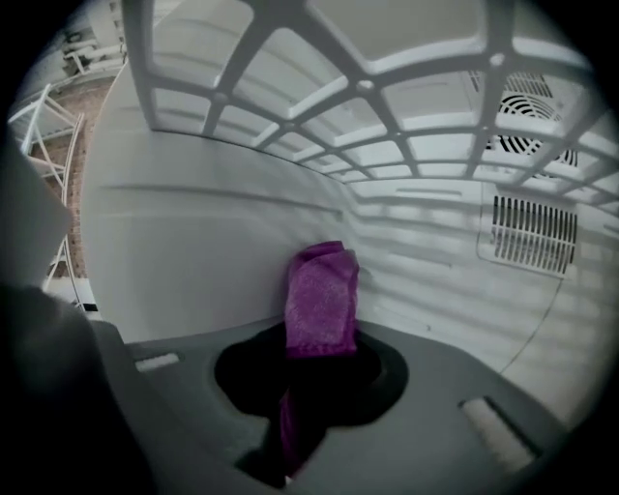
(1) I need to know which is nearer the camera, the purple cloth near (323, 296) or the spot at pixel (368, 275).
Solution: The purple cloth near (323, 296), it seems.
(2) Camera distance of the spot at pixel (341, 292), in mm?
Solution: Approximately 82mm.
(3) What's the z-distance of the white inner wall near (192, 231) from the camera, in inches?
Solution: 2.5in from the camera.
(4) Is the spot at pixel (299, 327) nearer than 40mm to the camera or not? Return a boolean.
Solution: False
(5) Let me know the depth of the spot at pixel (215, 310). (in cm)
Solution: 7.3cm, roughly.
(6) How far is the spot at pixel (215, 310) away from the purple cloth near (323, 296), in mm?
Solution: Estimated: 65mm.
